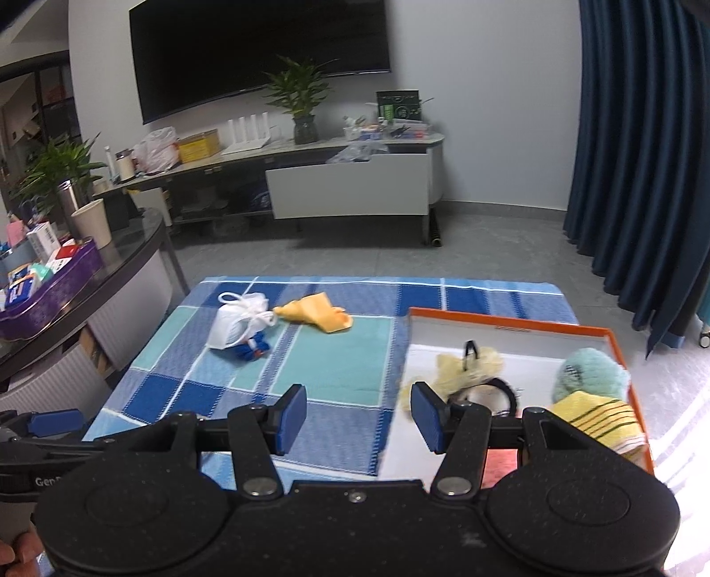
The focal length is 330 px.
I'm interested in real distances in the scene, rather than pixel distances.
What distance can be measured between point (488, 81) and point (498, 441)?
1551 mm

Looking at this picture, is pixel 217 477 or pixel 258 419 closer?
pixel 258 419

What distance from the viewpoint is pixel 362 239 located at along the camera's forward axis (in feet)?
4.54

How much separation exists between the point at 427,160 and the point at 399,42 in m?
0.66

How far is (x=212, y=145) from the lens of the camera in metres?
1.36

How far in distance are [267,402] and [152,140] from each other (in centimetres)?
156.5

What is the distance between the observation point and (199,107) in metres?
1.33

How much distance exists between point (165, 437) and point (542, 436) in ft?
0.32

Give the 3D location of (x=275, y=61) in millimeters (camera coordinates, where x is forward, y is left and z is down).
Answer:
(1109, 361, -1095)

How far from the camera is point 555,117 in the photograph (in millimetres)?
1122

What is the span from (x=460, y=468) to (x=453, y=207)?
163.8cm

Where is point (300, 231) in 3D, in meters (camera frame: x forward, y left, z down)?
(1.507, 0.272, -0.375)

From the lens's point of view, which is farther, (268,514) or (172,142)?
(172,142)

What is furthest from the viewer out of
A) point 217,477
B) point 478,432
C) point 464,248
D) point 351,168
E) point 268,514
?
point 464,248

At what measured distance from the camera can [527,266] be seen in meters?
1.15

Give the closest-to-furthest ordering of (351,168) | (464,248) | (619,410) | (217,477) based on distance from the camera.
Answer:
(619,410)
(217,477)
(351,168)
(464,248)

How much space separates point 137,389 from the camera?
1.051ft

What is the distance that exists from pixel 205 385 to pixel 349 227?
126.9cm

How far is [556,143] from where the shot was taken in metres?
1.20

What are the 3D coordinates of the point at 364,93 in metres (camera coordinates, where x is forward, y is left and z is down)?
(1.229, -0.029, -0.959)

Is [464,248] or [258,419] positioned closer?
[258,419]

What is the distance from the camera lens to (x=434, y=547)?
42 millimetres

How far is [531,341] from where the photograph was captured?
0.991 feet
